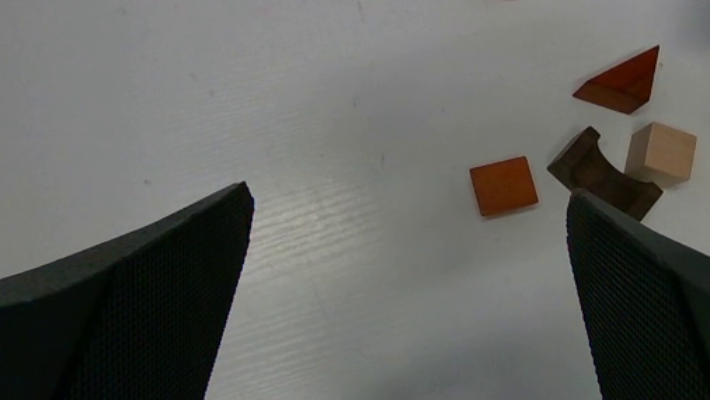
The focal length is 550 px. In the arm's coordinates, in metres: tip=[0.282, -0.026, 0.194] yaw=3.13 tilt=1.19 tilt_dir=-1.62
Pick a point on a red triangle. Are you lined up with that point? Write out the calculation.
Red triangle: at (620, 87)
Spot straight below the gripper: (388, 257)
Error right in the picture: about 0.142 m
Error up in the picture: about 0.104 m
Picture right, in the arm's axes = (cos(yaw), sin(yaw)) = (cos(3.13), sin(3.13)) = (-1.000, 0.012)
Picture up, in the arm's axes = (-sin(yaw), cos(yaw)) = (-0.012, -1.000)
Move = error right * picture right + error up * picture up = 0.142 * (-1.000, 0.012) + 0.104 * (-0.012, -1.000) = (-0.143, -0.102) m
New position = tip + move = (0.282, -0.026) + (-0.143, -0.102) = (0.139, -0.128) m
Distance to move = sqrt((-0.143)^2 + (-0.102)^2) = 0.176 m
Lined up (within 0.02 m)? 0.176 >= 0.02, so no
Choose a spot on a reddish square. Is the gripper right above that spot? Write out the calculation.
Reddish square: at (503, 184)
Spot straight below the gripper: (388, 257)
Error right in the picture: about 0.067 m
Error up in the picture: about 0.043 m
Picture right, in the arm's axes = (cos(yaw), sin(yaw)) = (cos(3.13), sin(3.13)) = (-1.000, 0.012)
Picture up, in the arm's axes = (-sin(yaw), cos(yaw)) = (-0.012, -1.000)
Move = error right * picture right + error up * picture up = 0.067 * (-1.000, 0.012) + 0.043 * (-0.012, -1.000) = (-0.068, -0.042) m
New position = tip + move = (0.282, -0.026) + (-0.068, -0.042) = (0.214, -0.068) m
Distance to move = sqrt((-0.068)^2 + (-0.042)^2) = 0.080 m
Lined up (within 0.02 m)? 0.080 >= 0.02, so no
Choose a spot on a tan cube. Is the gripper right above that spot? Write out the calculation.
Tan cube: at (661, 150)
Spot straight below the gripper: (388, 257)
Error right in the picture: about 0.164 m
Error up in the picture: about 0.064 m
Picture right, in the arm's axes = (cos(yaw), sin(yaw)) = (cos(3.13), sin(3.13)) = (-1.000, 0.012)
Picture up, in the arm's axes = (-sin(yaw), cos(yaw)) = (-0.012, -1.000)
Move = error right * picture right + error up * picture up = 0.164 * (-1.000, 0.012) + 0.064 * (-0.012, -1.000) = (-0.165, -0.062) m
New position = tip + move = (0.282, -0.026) + (-0.165, -0.062) = (0.117, -0.088) m
Distance to move = sqrt((-0.165)^2 + (-0.062)^2) = 0.176 m
Lined up (within 0.02 m)? 0.176 >= 0.02, so no
